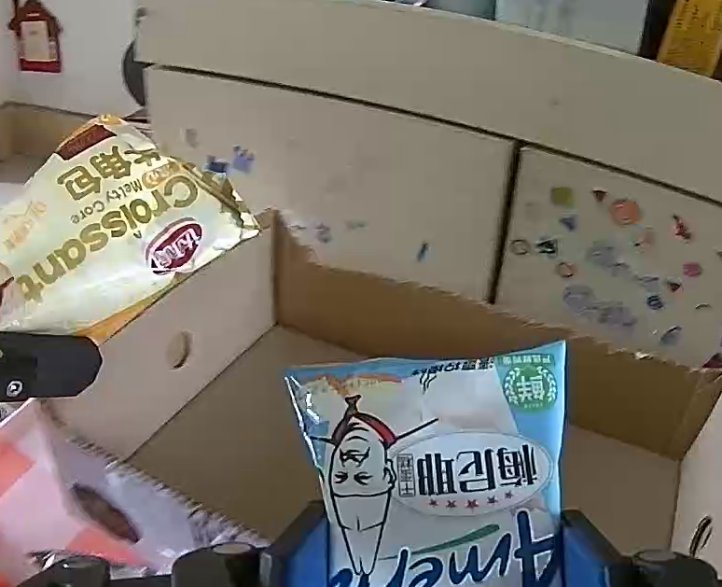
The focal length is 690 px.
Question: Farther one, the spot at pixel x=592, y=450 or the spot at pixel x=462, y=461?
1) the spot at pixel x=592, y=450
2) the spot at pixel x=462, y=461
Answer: 1

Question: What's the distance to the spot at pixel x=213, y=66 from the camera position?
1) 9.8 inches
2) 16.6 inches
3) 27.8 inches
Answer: 2

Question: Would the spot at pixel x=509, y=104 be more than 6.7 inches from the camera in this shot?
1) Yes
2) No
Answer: 1

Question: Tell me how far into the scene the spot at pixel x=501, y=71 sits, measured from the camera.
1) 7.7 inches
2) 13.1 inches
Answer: 2

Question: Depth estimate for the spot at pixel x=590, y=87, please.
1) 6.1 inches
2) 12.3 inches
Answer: 2

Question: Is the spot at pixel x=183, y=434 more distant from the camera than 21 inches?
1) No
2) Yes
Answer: 1

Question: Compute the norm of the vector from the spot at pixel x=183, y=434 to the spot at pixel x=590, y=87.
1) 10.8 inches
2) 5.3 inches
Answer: 1

